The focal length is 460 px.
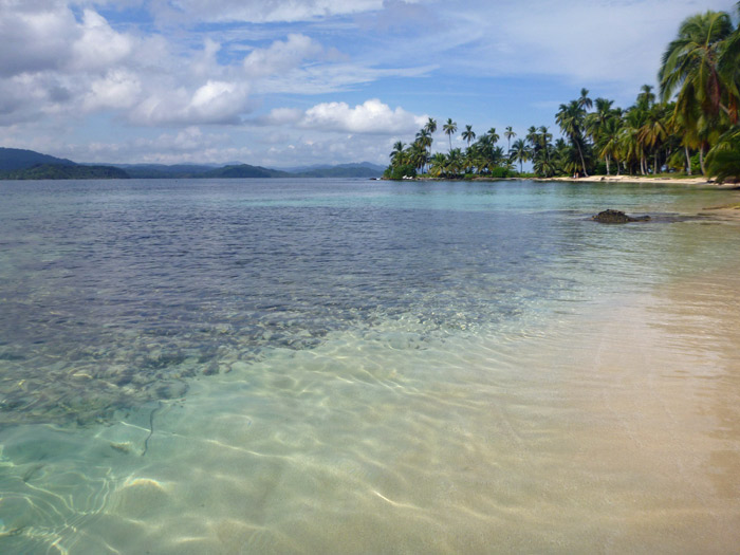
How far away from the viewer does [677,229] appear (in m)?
19.3

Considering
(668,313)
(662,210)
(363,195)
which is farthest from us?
(363,195)

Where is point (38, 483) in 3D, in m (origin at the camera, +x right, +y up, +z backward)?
(-2.53, -1.57, -3.54)

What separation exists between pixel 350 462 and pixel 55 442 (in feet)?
8.71

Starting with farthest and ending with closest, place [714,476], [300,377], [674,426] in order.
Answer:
[300,377] > [674,426] > [714,476]

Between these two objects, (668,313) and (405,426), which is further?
(668,313)

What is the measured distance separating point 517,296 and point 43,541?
801 centimetres

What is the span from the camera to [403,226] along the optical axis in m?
23.6

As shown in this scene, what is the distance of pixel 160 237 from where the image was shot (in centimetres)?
1961

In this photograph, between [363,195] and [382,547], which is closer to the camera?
[382,547]

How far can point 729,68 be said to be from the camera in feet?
110

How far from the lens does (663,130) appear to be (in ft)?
225

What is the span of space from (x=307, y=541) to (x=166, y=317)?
5.91 meters

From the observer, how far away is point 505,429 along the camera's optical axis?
4133mm

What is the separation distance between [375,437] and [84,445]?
8.36 feet

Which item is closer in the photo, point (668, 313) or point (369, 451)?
point (369, 451)

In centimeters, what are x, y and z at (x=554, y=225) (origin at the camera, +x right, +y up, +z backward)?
(906, 254, -2283)

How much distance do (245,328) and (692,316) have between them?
7.10m

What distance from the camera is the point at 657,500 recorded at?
10.3 feet

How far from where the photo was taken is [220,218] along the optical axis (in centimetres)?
2964

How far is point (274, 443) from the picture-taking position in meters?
4.04

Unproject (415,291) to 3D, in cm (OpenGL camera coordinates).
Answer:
(96, -29, -973)

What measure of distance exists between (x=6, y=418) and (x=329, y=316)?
4480 millimetres
